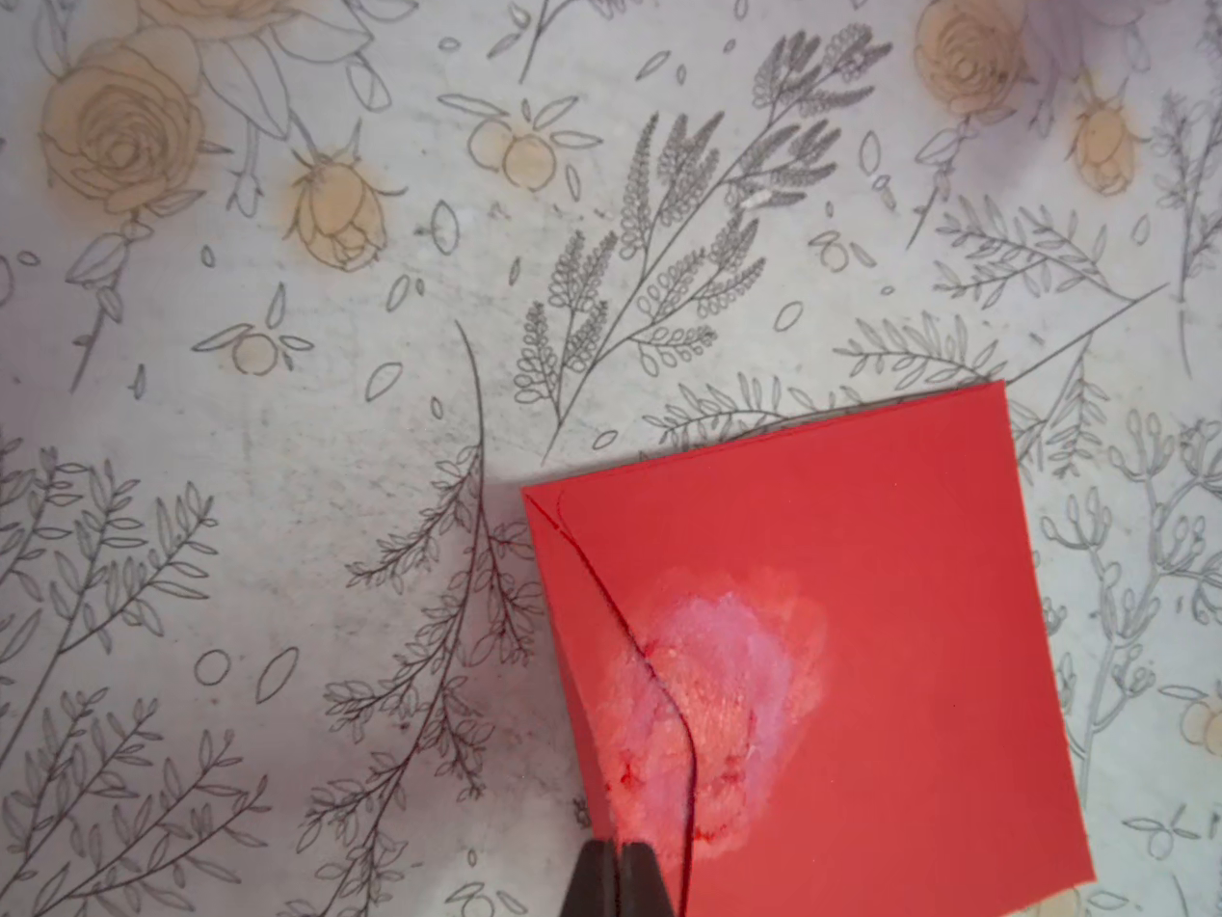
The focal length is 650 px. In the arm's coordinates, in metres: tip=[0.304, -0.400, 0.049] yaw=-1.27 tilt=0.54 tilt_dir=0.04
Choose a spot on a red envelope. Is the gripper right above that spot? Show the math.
Red envelope: pixel (814, 569)
Where the gripper would land: (610, 782)
Offset right in the picture ≈ 0.042 m
Offset up in the picture ≈ 0.038 m
Picture right, in the arm's axes = (cos(yaw), sin(yaw)) = (cos(-1.27), sin(-1.27)) = (0.296, -0.955)
Picture up, in the arm's axes = (-sin(yaw), cos(yaw)) = (0.955, 0.296)
Move = offset right × picture right + offset up × picture up = 0.042 × (0.296, -0.955) + 0.038 × (0.955, 0.296) = (0.049, -0.029) m
Target = tip + move = (0.304, -0.400) + (0.049, -0.029) = (0.353, -0.429) m
Length of the move = √(0.049² + (-0.029)²) = 0.057 m
Lined up (within 0.02 m)? 0.057 ≥ 0.02, so no
